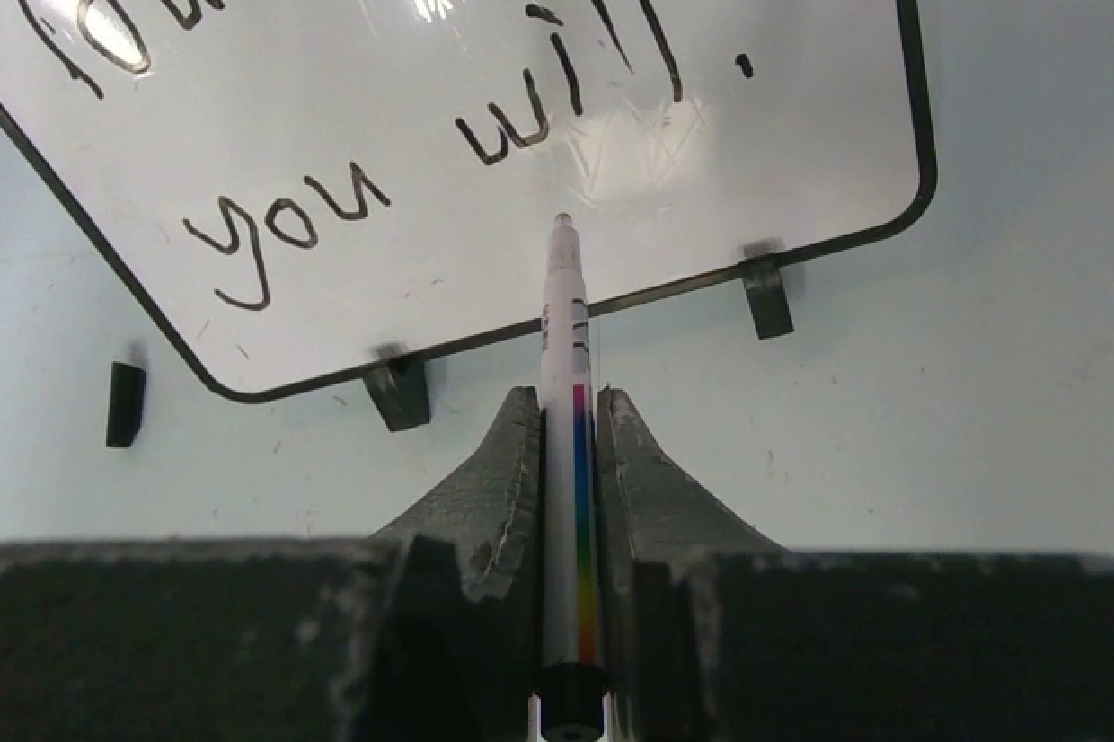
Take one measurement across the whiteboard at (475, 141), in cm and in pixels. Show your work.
Real span ≈ 31.3 cm
Endpoints: (17, 141), (929, 141)
Span in the image = 929 - 17 = 912 px
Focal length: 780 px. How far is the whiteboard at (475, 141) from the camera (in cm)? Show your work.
Depth = focal length * real span / span in the image = 780 * 31.3 / 912 = 26.8 cm
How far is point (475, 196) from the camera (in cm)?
27.3
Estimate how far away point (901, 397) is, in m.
0.276
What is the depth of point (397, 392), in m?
0.312
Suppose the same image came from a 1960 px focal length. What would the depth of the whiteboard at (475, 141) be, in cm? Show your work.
Depth = focal length * real span / span in the image = 1960 * 31.3 / 912 = 67.3 cm
